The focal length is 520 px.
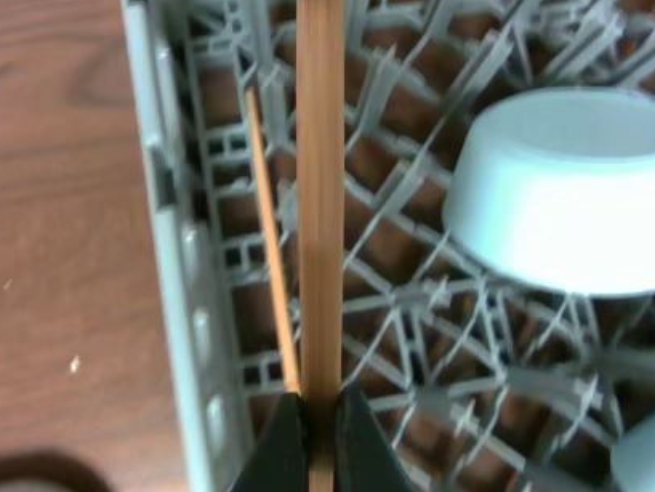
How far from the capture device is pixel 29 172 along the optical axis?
0.311 metres

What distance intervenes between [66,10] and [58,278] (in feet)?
0.571

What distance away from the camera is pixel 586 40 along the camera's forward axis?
0.303m

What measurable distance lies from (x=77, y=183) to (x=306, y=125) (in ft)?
0.909

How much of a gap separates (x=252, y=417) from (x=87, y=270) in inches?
5.18

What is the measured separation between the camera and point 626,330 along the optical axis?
301 mm

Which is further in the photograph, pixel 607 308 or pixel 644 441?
pixel 607 308

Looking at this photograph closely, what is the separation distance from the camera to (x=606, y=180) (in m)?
0.208

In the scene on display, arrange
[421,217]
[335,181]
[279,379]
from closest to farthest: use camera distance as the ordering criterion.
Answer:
1. [335,181]
2. [279,379]
3. [421,217]

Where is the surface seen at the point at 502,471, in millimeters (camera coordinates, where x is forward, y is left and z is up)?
(295, -98, -127)

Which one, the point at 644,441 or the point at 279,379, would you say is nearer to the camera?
the point at 644,441

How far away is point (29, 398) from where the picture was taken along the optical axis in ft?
0.960

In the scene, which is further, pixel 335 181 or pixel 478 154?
pixel 478 154

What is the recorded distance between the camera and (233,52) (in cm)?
31.3

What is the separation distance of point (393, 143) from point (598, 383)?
0.589 feet

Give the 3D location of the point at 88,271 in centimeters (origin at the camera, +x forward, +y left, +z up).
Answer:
(30.4, 14.3, -1.5)

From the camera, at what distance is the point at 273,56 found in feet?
1.051

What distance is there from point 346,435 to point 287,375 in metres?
0.217

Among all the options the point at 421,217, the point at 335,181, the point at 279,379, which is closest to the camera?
the point at 335,181

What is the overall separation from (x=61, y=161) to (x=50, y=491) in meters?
0.193

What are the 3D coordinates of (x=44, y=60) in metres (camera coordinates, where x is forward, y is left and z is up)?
(0.322, 0.181, 0.119)

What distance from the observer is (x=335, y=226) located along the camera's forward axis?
8.5cm

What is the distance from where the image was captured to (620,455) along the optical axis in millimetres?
244
